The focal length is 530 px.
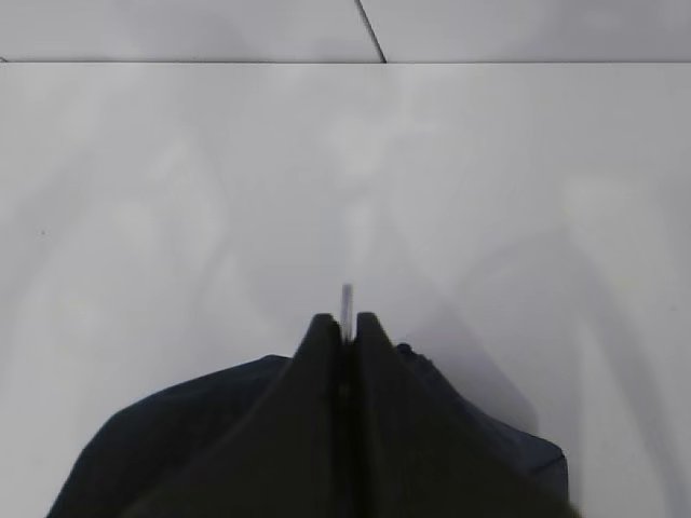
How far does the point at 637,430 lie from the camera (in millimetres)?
249

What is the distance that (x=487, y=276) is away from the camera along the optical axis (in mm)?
297

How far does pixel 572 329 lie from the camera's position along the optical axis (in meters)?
0.27

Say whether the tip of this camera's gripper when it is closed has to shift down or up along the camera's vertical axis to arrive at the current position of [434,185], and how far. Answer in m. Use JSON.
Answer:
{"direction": "up", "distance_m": 0.059}

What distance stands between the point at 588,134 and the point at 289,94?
0.21 meters

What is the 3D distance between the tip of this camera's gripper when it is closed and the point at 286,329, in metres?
0.21

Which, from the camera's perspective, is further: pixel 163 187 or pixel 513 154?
pixel 163 187

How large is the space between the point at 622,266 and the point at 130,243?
330 mm

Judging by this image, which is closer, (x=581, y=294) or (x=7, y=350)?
(x=581, y=294)

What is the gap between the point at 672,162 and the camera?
0.28 meters

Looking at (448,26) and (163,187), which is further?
(163,187)

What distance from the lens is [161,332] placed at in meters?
0.36

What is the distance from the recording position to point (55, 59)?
0.50 meters

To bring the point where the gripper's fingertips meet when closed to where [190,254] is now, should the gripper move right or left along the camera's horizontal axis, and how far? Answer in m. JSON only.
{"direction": "left", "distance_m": 0.110}

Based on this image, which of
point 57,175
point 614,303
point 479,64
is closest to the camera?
point 614,303

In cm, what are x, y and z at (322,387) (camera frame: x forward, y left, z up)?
(8.6, 0.4, -2.4)

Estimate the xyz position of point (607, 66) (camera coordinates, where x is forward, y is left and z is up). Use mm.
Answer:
(313, -152, 101)

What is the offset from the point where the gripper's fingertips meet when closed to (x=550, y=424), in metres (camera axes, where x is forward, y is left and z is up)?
(0.141, -0.101, -0.066)

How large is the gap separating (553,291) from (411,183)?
0.348ft

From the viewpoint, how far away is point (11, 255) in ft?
1.44

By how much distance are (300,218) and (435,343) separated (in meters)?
0.12

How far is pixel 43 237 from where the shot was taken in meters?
0.43

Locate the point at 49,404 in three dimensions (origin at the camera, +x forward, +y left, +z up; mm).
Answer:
(373, 208, -115)

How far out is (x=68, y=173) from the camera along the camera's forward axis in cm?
45.1

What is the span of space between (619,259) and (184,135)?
0.32 metres

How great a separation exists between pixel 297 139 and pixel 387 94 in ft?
0.23

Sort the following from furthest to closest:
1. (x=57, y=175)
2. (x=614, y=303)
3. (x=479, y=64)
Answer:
1. (x=57, y=175)
2. (x=479, y=64)
3. (x=614, y=303)
